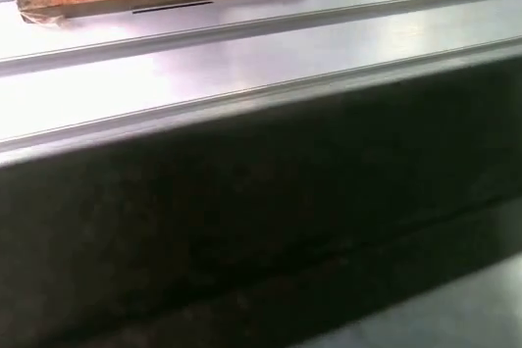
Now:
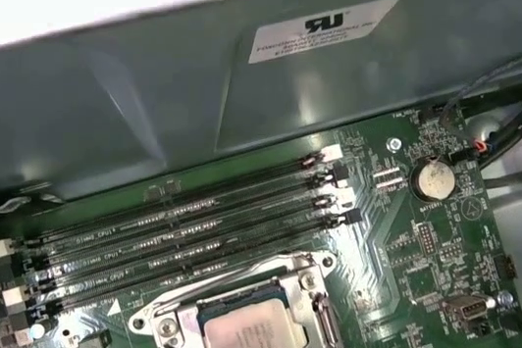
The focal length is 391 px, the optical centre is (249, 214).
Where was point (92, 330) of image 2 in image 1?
out of view
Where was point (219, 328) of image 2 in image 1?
out of view
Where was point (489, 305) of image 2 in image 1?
out of view
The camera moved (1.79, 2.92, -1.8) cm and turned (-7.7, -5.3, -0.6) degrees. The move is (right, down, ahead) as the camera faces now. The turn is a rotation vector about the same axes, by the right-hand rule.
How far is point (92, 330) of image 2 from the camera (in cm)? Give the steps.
In image 1: out of view, so can't triangulate
Depth by eye ≈ 17.6 cm
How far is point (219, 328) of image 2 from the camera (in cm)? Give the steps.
In image 1: out of view, so can't triangulate
Depth by eye ≈ 17.6 cm
